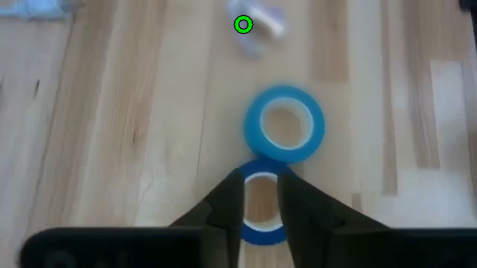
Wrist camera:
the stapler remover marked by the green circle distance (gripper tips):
16.1 centimeters.
